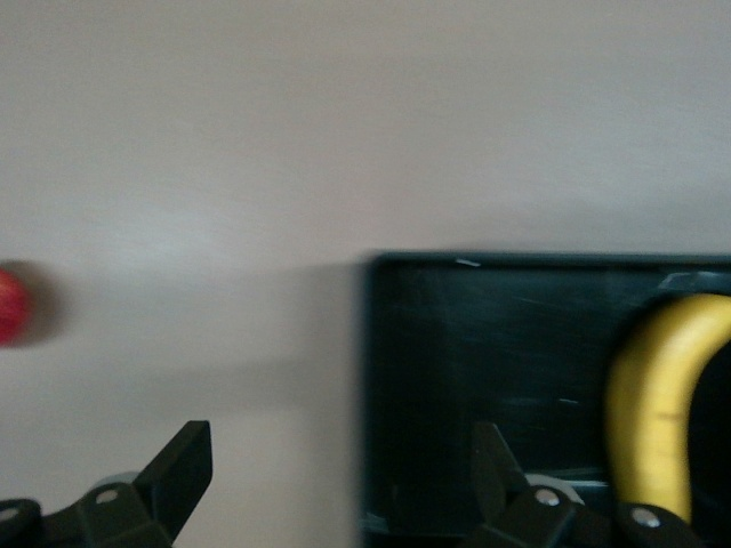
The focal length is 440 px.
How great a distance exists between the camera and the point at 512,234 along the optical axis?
1.083 ft

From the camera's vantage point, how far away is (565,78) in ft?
1.049

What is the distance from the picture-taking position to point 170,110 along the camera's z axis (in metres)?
0.329

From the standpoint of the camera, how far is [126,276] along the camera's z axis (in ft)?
1.118

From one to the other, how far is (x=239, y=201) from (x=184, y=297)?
0.086 m

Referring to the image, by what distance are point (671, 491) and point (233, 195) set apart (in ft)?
1.232

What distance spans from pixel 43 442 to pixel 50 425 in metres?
0.016

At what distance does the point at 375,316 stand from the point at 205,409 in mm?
154

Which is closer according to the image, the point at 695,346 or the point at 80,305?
the point at 695,346

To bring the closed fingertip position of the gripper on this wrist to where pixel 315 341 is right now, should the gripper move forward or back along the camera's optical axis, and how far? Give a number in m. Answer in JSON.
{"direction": "forward", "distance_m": 0.177}

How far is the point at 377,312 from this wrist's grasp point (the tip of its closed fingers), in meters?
0.178

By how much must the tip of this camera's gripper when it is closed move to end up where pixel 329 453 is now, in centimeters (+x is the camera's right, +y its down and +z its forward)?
(-2.1, 7.6, 18.5)

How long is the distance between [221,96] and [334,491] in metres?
0.317

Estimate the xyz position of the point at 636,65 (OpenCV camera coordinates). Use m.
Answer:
(0.194, -0.154, 0.317)

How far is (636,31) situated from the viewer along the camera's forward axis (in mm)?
315

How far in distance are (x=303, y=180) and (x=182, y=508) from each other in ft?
0.811

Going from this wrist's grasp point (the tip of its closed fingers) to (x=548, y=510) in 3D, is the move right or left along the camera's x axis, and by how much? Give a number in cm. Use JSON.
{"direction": "right", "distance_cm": 5.1}

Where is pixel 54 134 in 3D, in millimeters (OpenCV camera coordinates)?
(-239, -110, 332)

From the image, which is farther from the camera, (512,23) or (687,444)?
(687,444)

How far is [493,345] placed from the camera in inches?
13.28

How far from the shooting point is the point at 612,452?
1.073 ft

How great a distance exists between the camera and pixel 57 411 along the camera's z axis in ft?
1.154

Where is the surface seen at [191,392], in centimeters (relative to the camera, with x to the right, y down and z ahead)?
(-14.0, 8.9, 34.8)

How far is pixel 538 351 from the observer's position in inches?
13.26

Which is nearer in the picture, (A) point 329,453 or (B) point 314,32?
(B) point 314,32
